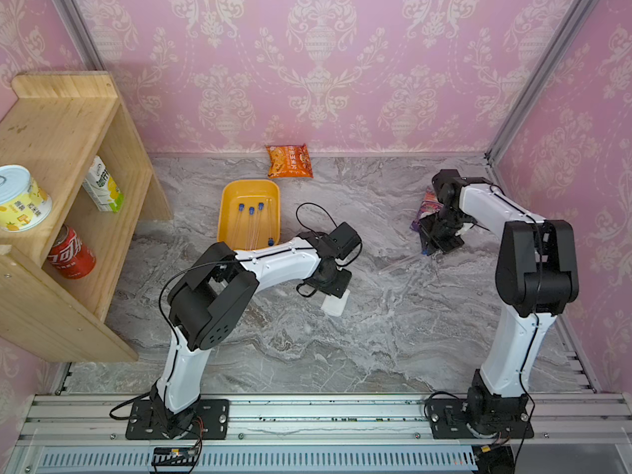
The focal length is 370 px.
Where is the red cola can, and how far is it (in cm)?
(68, 254), 66.2 cm
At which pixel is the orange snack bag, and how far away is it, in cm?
(293, 160), 116.6 cm
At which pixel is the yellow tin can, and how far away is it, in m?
(30, 205), 0.527 m
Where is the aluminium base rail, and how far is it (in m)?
(392, 430), 0.744 m
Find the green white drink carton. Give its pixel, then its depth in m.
(107, 197), 0.787 m
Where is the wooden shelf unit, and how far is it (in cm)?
(31, 240), 53.1 cm
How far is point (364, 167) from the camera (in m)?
1.202
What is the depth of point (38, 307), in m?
0.592
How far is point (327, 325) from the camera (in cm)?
88.0
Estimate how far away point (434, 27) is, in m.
0.926
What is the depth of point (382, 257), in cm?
99.3
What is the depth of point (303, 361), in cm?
82.9
